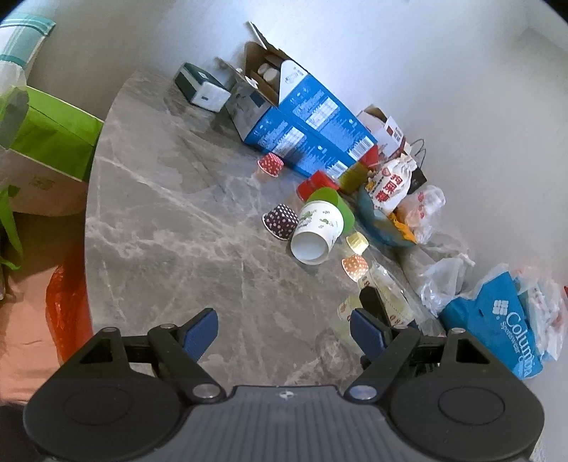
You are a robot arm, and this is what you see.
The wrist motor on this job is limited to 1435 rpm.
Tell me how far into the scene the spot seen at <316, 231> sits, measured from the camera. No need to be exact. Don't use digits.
Thirty-four centimetres
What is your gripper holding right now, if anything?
I don't see anything held in my gripper.
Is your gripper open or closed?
My gripper looks open, with its two black fingers set well apart.
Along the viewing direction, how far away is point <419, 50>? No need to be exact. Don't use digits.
Sixty-nine centimetres
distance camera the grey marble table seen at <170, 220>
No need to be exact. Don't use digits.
Twenty-five centimetres
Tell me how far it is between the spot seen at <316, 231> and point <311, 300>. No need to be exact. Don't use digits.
Nine centimetres
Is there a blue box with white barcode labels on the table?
Yes, a blue box with white barcode labels is on the table.
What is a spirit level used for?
A spirit level is used to check whether a surface is perfectly horizontal or vertical.
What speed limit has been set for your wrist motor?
The wrist motor is limited to 1435 rpm.
